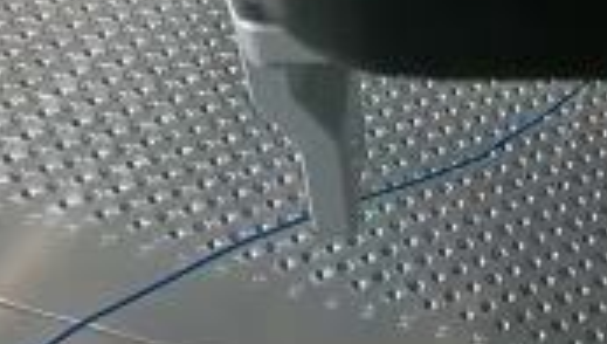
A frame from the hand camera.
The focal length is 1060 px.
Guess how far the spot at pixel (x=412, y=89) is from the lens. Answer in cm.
68.6
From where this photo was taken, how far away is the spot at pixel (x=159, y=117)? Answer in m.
0.643
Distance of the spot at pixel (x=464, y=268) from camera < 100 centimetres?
yes
